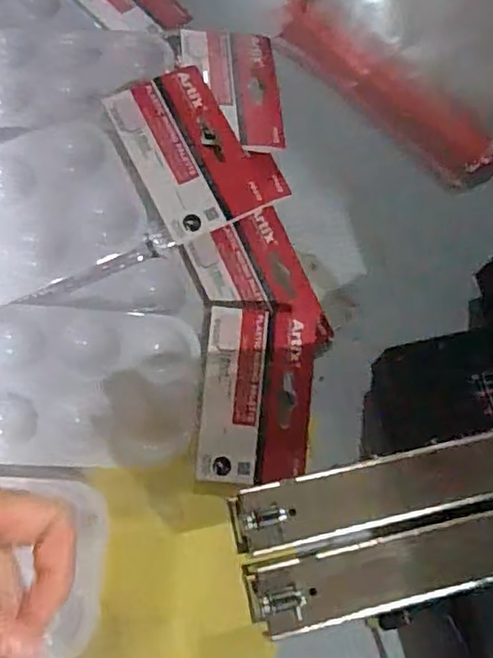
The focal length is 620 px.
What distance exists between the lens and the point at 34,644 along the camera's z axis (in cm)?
21.6

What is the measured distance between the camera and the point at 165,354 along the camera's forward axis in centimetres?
36.3

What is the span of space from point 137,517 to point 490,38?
449 millimetres

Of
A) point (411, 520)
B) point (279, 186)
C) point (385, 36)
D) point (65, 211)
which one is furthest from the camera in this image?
point (385, 36)

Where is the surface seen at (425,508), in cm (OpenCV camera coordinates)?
(7.4, 7.4, 26.9)

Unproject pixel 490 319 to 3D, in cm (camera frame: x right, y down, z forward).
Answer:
(13.9, -0.6, 35.6)

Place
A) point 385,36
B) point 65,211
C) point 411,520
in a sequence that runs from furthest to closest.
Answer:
1. point 385,36
2. point 65,211
3. point 411,520

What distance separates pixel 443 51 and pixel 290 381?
309 millimetres

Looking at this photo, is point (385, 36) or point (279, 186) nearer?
point (279, 186)

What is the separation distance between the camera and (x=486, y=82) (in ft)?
1.558

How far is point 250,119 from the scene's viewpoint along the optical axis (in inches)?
15.20

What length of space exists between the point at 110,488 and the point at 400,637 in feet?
0.570

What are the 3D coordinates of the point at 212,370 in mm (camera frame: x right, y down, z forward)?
(-20, 23, 368)

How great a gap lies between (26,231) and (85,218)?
0.107 feet

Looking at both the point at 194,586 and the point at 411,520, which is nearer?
the point at 411,520

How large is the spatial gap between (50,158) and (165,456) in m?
0.184

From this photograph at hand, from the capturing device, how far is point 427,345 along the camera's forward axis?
0.361 meters

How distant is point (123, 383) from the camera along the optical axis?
0.355 m

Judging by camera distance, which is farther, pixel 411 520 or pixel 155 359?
pixel 155 359

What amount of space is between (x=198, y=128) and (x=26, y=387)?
18.1 cm

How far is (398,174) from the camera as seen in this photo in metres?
0.449

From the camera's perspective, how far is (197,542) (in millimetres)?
361

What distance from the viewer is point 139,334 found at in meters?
0.360
